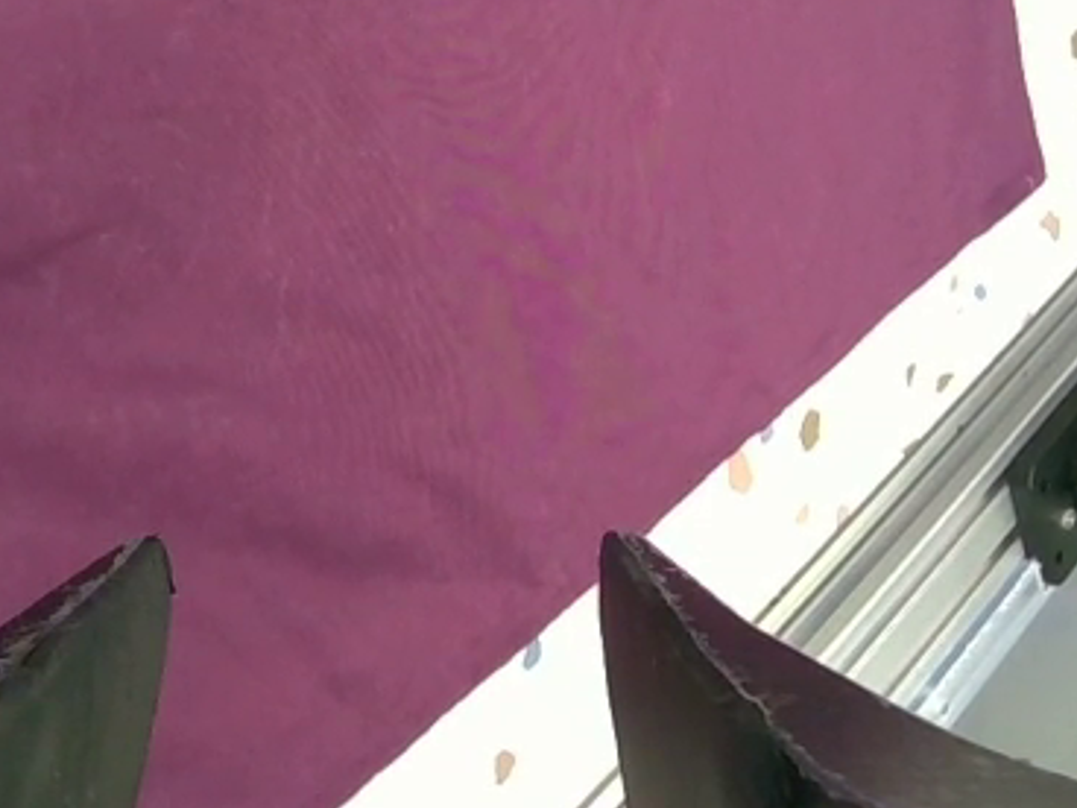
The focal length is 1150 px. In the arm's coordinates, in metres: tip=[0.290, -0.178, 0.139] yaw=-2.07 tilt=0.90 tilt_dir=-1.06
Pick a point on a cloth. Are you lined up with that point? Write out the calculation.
Cloth: pixel (308, 118)
Spot straight below the gripper: (86, 417)
Offset right in the picture ≈ 0.055 m
Offset up in the picture ≈ 0.068 m
Picture right, in the arm's axes = (cos(yaw), sin(yaw)) = (cos(-2.07), sin(-2.07)) = (-0.479, -0.878)
Picture up, in the arm's axes = (-sin(yaw), cos(yaw)) = (0.878, -0.479)
Move = offset right * picture right + offset up * picture up = 0.055 * (-0.479, -0.878) + 0.068 * (0.878, -0.479) = (0.033, -0.081) m
Target = tip + move = (0.290, -0.178) + (0.033, -0.081) = (0.323, -0.259) m
Distance to move = sqrt(0.033^2 + (-0.081)^2) = 0.087 m
Lined up (within 0.02 m)? 0.087 >= 0.02, so no
